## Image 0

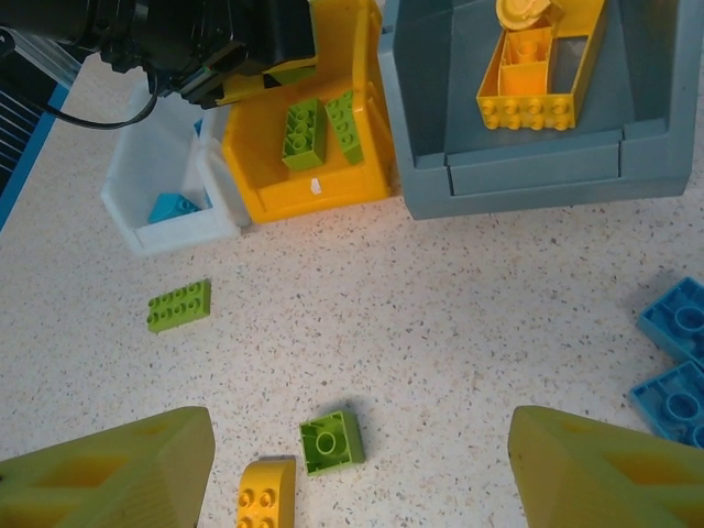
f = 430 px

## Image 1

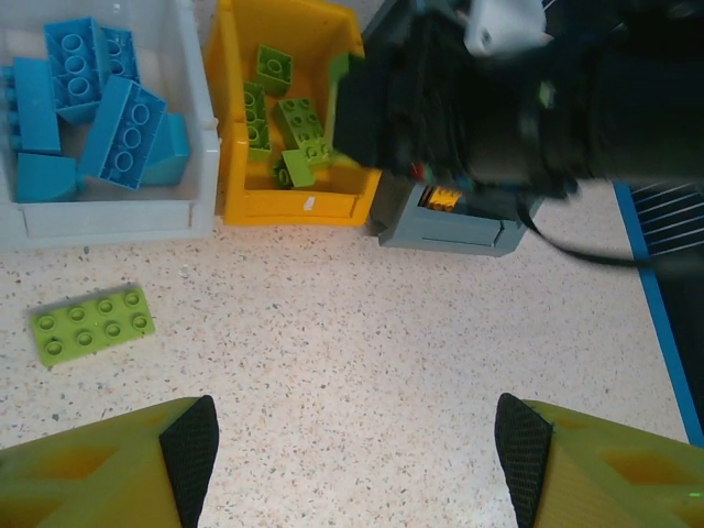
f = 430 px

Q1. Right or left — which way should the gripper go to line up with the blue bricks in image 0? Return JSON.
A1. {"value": "right"}

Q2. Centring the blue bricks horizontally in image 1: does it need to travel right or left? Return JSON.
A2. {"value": "right"}

